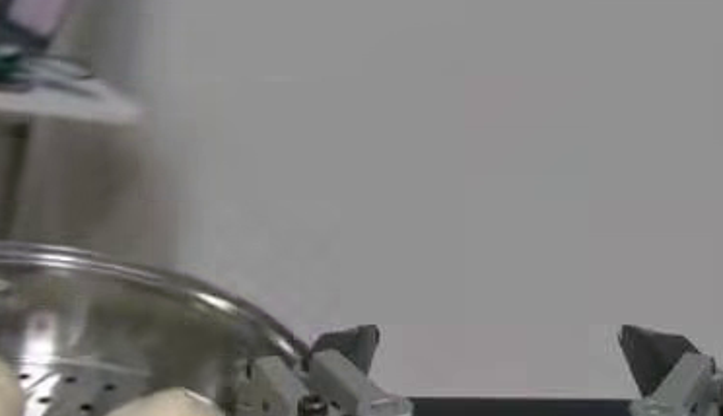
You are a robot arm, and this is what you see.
[INFO] proximity winner the spot at (504, 32) vs the spot at (137, 341): The spot at (137, 341)
[INFO] proximity winner the spot at (240, 76) vs the spot at (490, 203): The spot at (490, 203)
[INFO] proximity winner the spot at (173, 170) vs the spot at (405, 214): The spot at (405, 214)
[INFO] distance camera to the spot at (343, 96): 702 mm
[INFO] the spot at (504, 32) ↔ the spot at (173, 170) distance: 622 mm
[INFO] Distance (the spot at (240, 76), the spot at (343, 96)): 228 mm
